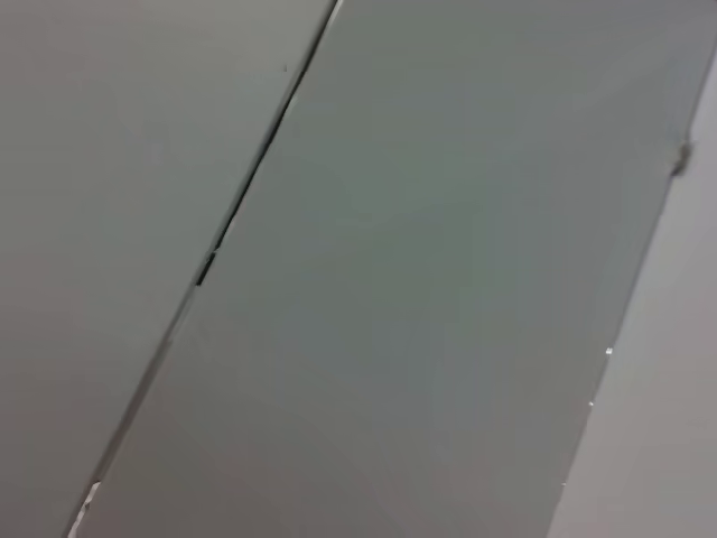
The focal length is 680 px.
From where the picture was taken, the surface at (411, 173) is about 65.7 cm away.
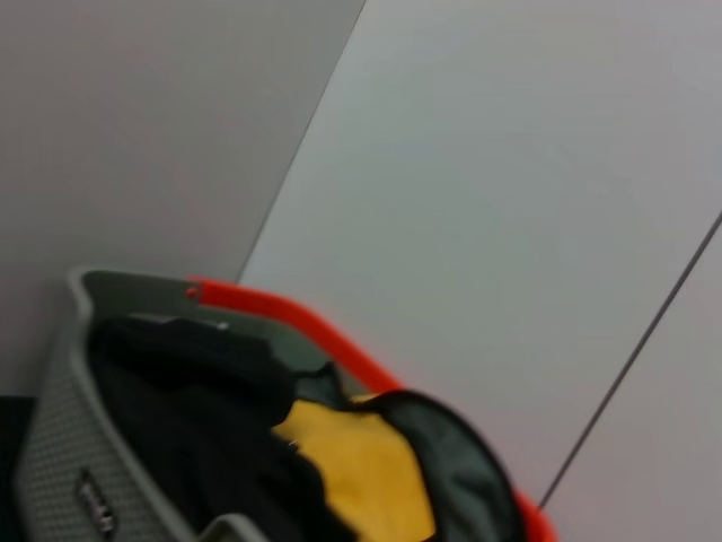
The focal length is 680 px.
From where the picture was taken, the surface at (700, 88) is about 50.8 cm away.
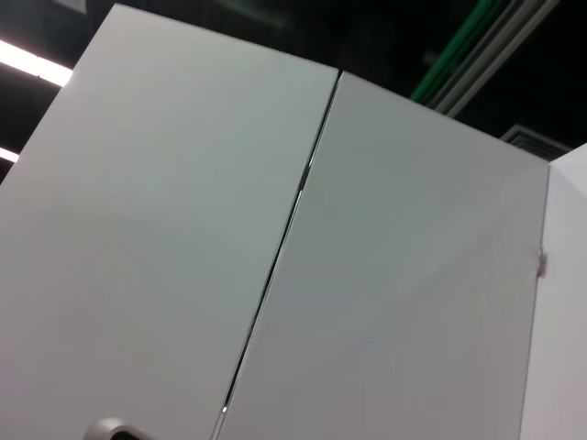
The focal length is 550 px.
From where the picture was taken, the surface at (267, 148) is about 83.8 cm away.
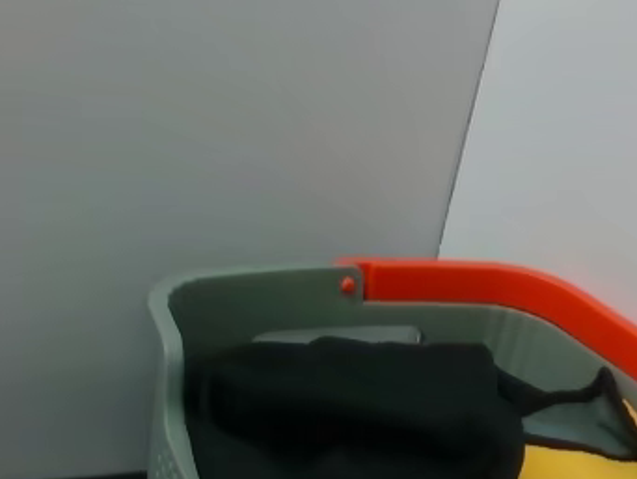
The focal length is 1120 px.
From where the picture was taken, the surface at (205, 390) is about 50.9 cm away.
